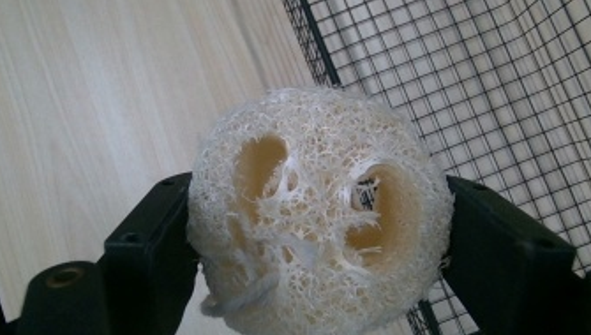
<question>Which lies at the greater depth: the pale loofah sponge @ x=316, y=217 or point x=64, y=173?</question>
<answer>Looks like point x=64, y=173.</answer>
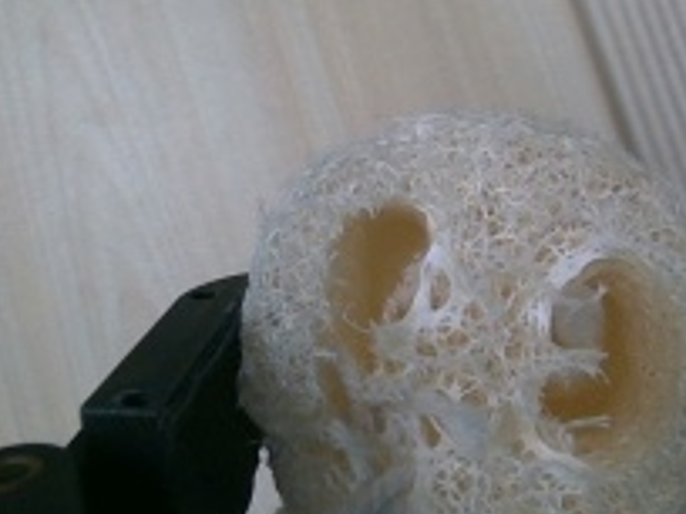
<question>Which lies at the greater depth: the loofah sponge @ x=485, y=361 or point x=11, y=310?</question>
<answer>Looks like point x=11, y=310.</answer>
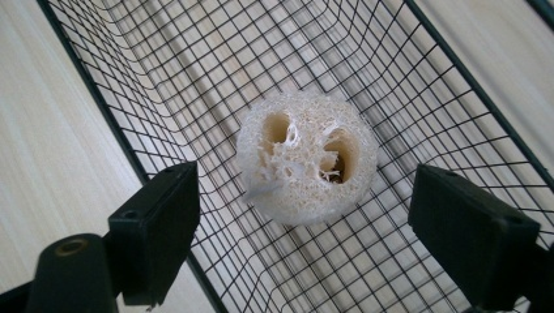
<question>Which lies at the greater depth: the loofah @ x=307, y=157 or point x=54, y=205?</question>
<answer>Looks like point x=54, y=205.</answer>
